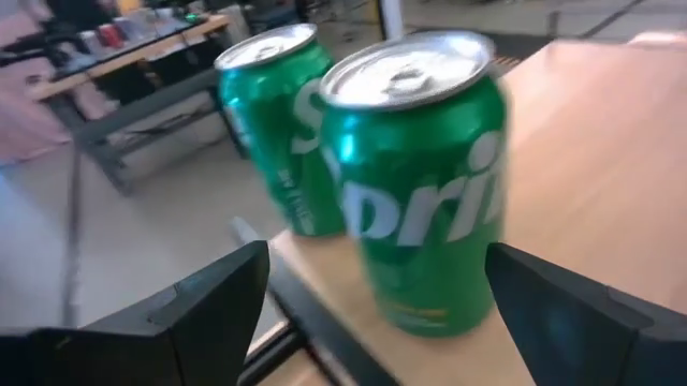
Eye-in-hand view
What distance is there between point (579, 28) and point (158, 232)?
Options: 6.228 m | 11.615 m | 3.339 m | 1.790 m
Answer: 3.339 m
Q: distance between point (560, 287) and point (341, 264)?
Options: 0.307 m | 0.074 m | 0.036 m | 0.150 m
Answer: 0.150 m
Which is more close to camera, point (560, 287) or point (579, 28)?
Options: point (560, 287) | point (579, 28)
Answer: point (560, 287)
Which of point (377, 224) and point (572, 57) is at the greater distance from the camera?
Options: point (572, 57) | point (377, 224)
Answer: point (572, 57)
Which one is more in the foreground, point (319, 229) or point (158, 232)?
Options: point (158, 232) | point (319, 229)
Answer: point (319, 229)
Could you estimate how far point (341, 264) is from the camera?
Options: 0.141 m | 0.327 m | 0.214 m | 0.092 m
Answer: 0.214 m
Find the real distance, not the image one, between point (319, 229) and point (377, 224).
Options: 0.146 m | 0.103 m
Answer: 0.103 m
